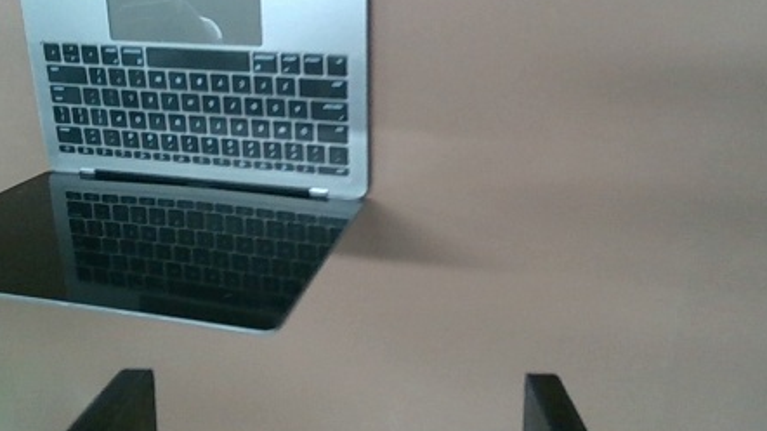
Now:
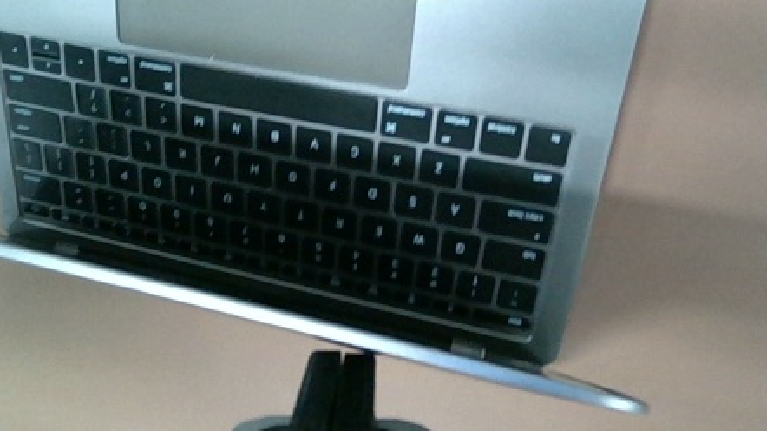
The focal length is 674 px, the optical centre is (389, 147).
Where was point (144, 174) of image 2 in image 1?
[130, 115]
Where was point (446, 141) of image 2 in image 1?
[286, 71]
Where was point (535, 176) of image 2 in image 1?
[333, 83]
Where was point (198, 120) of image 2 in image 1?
[157, 78]
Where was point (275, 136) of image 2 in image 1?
[199, 81]
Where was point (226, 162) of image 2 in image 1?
[175, 100]
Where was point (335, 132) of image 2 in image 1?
[230, 74]
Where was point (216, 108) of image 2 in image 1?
[166, 70]
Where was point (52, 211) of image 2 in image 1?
[78, 148]
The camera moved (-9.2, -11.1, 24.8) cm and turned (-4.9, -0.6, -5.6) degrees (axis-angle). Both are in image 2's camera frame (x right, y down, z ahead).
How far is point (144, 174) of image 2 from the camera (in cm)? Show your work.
Same point in image 1: (130, 115)
Lens distortion: small
Corrected for the turn = (130, 115) rotated by (4.9, 0.6, 5.6) degrees = (143, 32)
Shift in y = 32 - 174 = -142 px
Pixels from centre = 32 - 147 = -115 px
Depth = (focal length · move down - pixels from centre · move ahead) / shift = (674 · (-11.1) - (-115) · 24.8) / (-142) = (-7481.4 - (-2852)) / (-142) = -4629.4 / (-142) = 32.6 cm
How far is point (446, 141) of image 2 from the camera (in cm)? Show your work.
Same point in image 1: (286, 71)
Lens distortion: small
Corrected for the turn = (286, 71) rotated by (4.9, 0.6, 5.6) degrees = (303, 3)
Shift in x = 303 - 446 = -143 px
Pixels from centre = 303 - 389 = -86 px
Depth = (focal length · move right - pixels from centre · move ahead) / shift = (674 · (-9.2) - (-86) · 24.8) / (-143) = (-6200.8 - (-2132.8)) / (-143) = -4068 / (-143) = 28.4 cm
